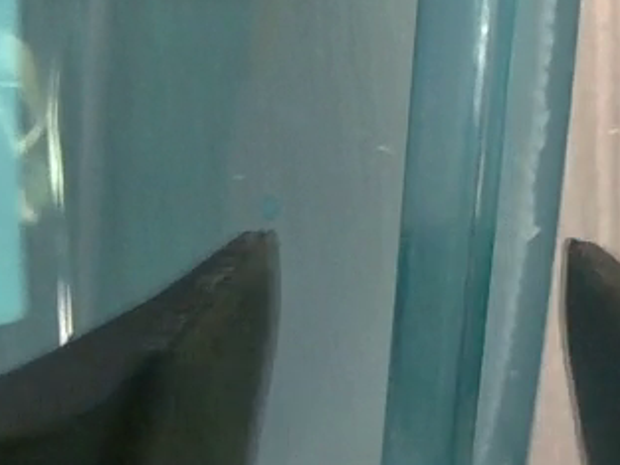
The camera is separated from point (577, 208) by 33.7 cm.
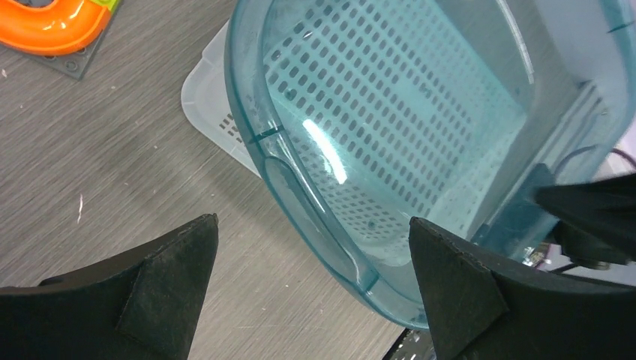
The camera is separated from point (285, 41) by 25.2 cm.
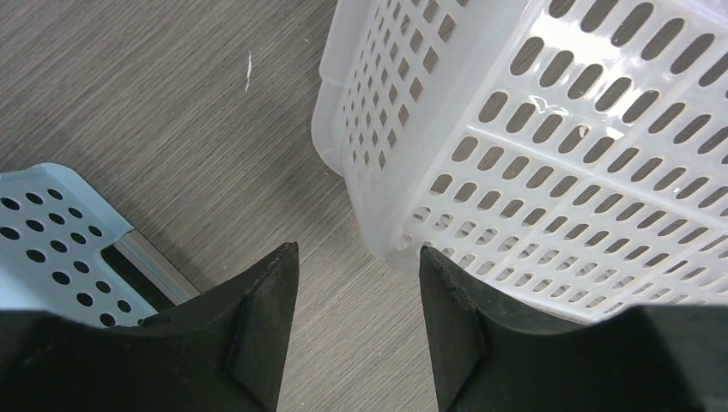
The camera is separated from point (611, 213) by 13.7 cm.
